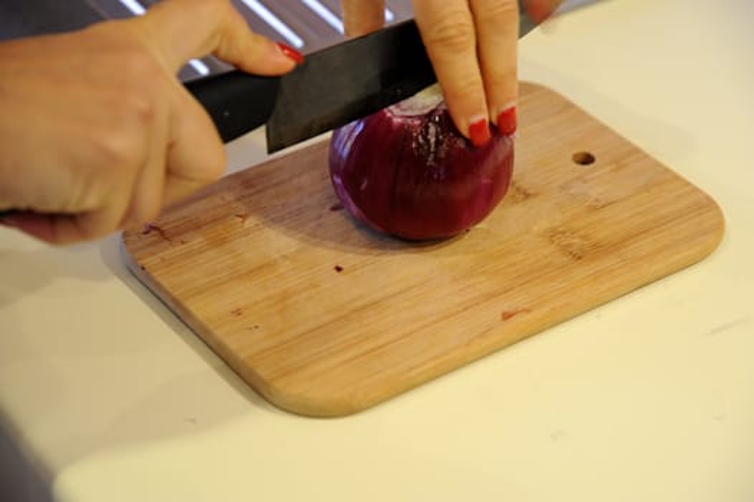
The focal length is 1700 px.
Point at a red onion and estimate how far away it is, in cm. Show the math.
Position in the image: (417, 171)
Opposite edges: (330, 159), (509, 181)
Size in pixels = sqrt((509 - 330)^2 + (181 - 159)^2) = 180 px
Real size ≈ 8.2 cm
Distance from the camera = focal length * real size / size in pixels = 1700 * 8.2 / 180 = 77.4 cm
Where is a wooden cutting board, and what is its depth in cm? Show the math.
Position in the image: (416, 294)
Opposite edges: (171, 307), (717, 208)
Size in pixels = sqrt((717 - 171)^2 + (307 - 208)^2) = 555 px
Real size ≈ 25.4 cm
Distance from the camera = focal length * real size / size in pixels = 1700 * 25.4 / 555 = 77.8 cm
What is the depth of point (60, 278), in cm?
78.5
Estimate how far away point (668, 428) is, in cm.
72.4
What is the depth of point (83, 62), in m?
0.630
